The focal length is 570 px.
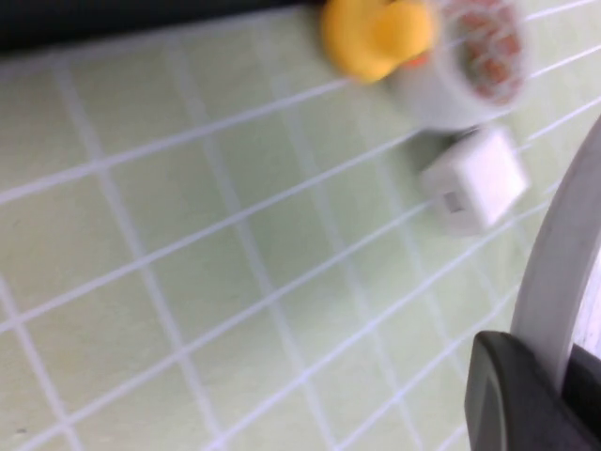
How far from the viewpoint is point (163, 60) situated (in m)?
0.236

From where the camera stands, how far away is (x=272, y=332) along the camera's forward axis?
25.2cm

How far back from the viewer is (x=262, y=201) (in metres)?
0.257

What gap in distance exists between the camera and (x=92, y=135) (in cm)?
21.4

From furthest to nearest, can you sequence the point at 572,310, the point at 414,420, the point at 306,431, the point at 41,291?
the point at 414,420, the point at 306,431, the point at 41,291, the point at 572,310

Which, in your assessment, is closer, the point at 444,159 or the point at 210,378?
the point at 210,378

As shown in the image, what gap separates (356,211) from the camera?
0.292 meters

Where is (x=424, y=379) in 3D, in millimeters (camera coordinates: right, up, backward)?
(68, -78, -304)

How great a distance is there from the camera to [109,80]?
0.723 feet

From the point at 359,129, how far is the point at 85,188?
0.148 m

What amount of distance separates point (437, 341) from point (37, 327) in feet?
0.676

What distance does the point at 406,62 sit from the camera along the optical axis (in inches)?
11.89

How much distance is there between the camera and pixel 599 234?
96mm

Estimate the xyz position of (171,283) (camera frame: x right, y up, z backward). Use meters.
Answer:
(-0.050, -0.020, -0.226)

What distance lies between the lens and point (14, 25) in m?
0.188

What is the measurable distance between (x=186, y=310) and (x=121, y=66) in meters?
0.100

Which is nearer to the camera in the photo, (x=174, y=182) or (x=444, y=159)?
(x=174, y=182)

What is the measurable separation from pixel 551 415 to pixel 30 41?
19.8cm

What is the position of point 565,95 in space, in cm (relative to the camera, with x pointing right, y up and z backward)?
(20.9, 10.7, -44.4)

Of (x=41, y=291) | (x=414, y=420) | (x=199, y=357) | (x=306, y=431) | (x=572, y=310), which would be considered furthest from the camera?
(x=414, y=420)

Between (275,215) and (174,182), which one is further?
(275,215)

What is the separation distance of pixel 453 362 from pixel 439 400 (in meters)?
0.024

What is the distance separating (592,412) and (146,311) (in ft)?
0.549
